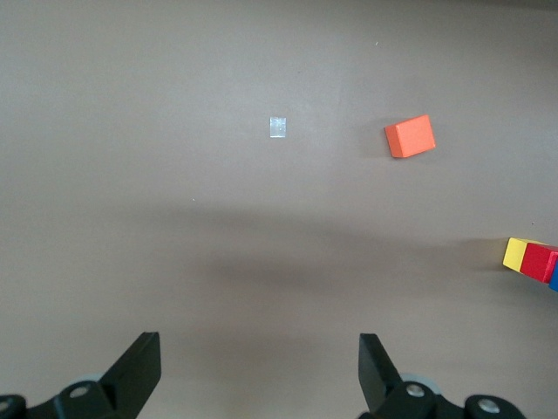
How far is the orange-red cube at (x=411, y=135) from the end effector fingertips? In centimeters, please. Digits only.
40.5
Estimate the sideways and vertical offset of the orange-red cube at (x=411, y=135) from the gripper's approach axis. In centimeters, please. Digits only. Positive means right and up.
[19.4, 14.4]
